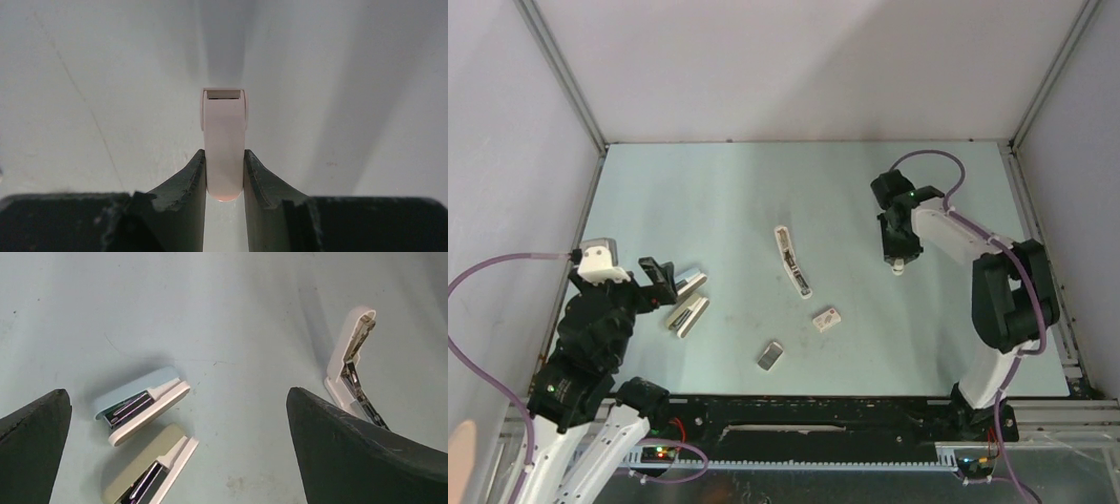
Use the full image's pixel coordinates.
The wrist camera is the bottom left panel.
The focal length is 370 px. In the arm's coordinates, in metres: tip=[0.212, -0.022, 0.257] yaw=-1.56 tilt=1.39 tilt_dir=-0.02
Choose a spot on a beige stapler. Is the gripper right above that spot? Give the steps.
Beige stapler: at (151, 477)
Spot straight below the gripper: (140, 487)
Gap right in the image ≈ 0.011 m
Gap up in the image ≈ 0.009 m
Image right, in the arm's axes = (cos(yaw), sin(yaw)) = (cos(-1.56), sin(-1.56)) = (0.011, -1.000)
Image up, in the arm's axes = (-sin(yaw), cos(yaw)) = (1.000, 0.011)
Move = gap right × image right + gap up × image up = 0.011 × (0.011, -1.000) + 0.009 × (1.000, 0.011) = (0.009, -0.011) m
Target = tip + move = (0.212, -0.022) + (0.009, -0.011) = (0.221, -0.033) m
Distance to move = √(0.009² + (-0.011)²) = 0.014 m
Lined up (within 0.02 m)? 0.014 < 0.02, so yes
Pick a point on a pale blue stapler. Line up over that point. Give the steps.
Pale blue stapler: at (142, 404)
Spot straight below the gripper: (140, 487)
Gap right in the image ≈ -0.002 m
Gap up in the image ≈ 0.082 m
Image right, in the arm's axes = (cos(yaw), sin(yaw)) = (cos(-1.56), sin(-1.56)) = (0.011, -1.000)
Image up, in the arm's axes = (-sin(yaw), cos(yaw)) = (1.000, 0.011)
Move = gap right × image right + gap up × image up = -0.002 × (0.011, -1.000) + 0.082 × (1.000, 0.011) = (0.082, 0.003) m
Target = tip + move = (0.212, -0.022) + (0.082, 0.003) = (0.294, -0.019) m
Distance to move = √(0.082² + 0.003²) = 0.082 m
Already lined up (within 0.02 m)? 0.082 ≥ 0.02, so no
